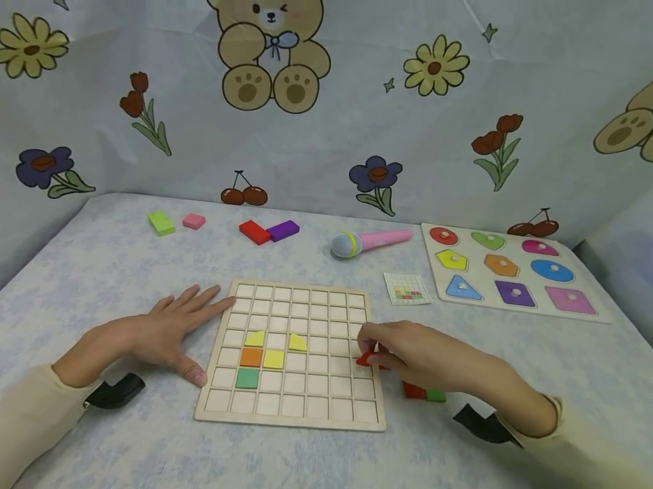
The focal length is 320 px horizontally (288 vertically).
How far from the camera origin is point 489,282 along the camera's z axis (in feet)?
1.916

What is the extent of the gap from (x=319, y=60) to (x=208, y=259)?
1.301 feet

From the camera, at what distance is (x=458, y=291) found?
56.1 centimetres

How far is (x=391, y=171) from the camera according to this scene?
61.1 centimetres

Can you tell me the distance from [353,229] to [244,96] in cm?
33.1

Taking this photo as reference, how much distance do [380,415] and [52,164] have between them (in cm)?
66.1

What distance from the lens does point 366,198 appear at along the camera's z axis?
658 mm

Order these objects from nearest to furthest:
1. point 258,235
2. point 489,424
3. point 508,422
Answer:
point 508,422 < point 489,424 < point 258,235

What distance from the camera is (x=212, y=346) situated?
425 millimetres

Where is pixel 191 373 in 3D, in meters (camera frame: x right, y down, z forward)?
(-0.166, 0.176, 0.384)

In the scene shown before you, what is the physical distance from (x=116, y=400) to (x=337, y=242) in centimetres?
39.6

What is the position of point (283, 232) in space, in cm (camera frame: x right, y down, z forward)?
(-8.2, -2.6, 60.9)

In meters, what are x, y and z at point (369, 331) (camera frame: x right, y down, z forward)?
(0.051, 0.116, 0.386)

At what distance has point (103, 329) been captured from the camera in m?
0.323

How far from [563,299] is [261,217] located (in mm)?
569

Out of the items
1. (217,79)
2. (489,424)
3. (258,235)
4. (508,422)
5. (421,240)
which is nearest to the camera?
(508,422)

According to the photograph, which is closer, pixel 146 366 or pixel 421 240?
pixel 146 366

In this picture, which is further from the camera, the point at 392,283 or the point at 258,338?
the point at 392,283

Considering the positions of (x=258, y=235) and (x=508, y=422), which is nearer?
(x=508, y=422)

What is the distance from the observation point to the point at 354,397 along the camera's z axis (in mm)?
400

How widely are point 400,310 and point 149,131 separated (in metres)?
0.548

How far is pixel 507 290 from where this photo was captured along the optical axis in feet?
1.887

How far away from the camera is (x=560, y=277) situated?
61.5 cm
